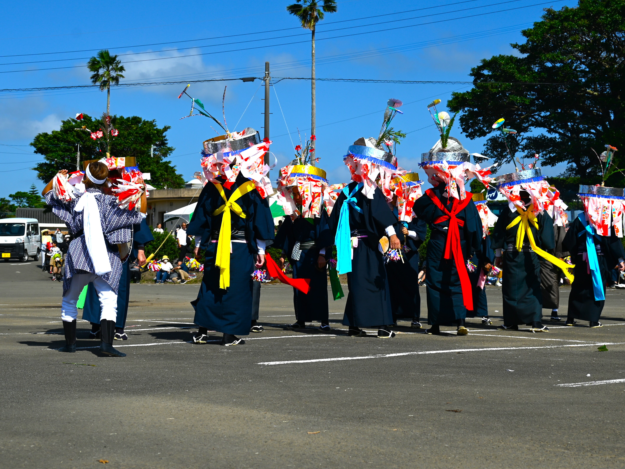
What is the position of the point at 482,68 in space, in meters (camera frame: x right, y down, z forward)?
(8.17, -7.94, 41.73)

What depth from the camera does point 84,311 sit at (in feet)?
31.1

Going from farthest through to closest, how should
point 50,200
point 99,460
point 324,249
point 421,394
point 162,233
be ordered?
point 162,233 → point 324,249 → point 50,200 → point 421,394 → point 99,460

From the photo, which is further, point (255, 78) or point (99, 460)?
point (255, 78)

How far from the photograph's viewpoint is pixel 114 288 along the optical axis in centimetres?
805

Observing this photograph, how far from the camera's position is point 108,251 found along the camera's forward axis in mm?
8235

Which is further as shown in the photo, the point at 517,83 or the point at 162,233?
the point at 517,83

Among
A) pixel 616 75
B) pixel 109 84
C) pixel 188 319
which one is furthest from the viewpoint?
pixel 109 84

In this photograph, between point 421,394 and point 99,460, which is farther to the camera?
point 421,394

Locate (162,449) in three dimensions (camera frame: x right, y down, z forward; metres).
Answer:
(-0.77, 1.10, 4.44)

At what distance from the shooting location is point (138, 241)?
9.97 meters

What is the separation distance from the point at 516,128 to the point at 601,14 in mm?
6879

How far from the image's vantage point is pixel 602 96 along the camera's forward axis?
3833 cm

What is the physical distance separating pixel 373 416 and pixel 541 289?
747 centimetres

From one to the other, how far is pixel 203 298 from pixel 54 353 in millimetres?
1646

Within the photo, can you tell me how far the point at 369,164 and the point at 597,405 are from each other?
4.95 m

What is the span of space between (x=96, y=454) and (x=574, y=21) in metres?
37.5

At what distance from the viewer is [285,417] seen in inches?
208

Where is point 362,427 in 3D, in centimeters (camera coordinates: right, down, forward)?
(29, 112, 505)

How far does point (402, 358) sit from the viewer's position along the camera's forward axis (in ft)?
26.7

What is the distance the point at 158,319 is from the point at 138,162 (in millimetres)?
42267

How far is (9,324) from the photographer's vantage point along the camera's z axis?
1158cm

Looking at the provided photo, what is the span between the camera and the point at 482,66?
41728 millimetres
